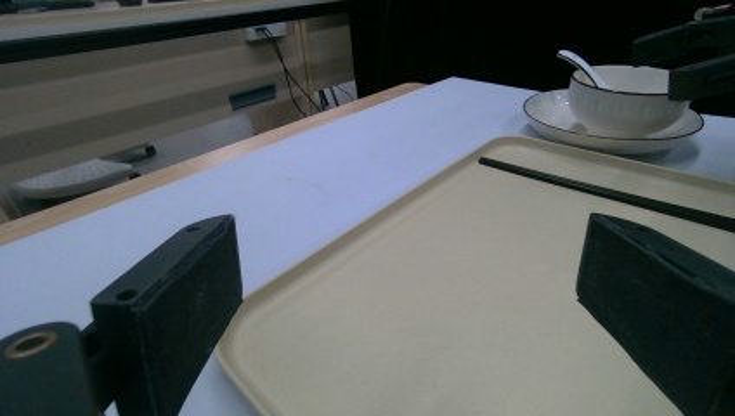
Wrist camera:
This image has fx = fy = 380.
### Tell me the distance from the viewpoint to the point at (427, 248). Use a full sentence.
From the viewpoint of this photo, the point at (427, 248) is 28.4cm away.

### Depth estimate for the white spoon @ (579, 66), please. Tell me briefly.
The white spoon @ (579, 66) sits 42.2cm from the camera.

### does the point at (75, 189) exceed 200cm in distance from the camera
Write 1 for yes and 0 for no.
0

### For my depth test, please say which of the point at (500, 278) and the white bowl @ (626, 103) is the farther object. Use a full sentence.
Comparing the point at (500, 278) with the white bowl @ (626, 103), the object at greater depth is the white bowl @ (626, 103).

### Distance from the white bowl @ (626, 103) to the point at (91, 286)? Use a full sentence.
The estimated distance from the white bowl @ (626, 103) to the point at (91, 286) is 48.2cm.

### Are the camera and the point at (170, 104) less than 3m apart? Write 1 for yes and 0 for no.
1

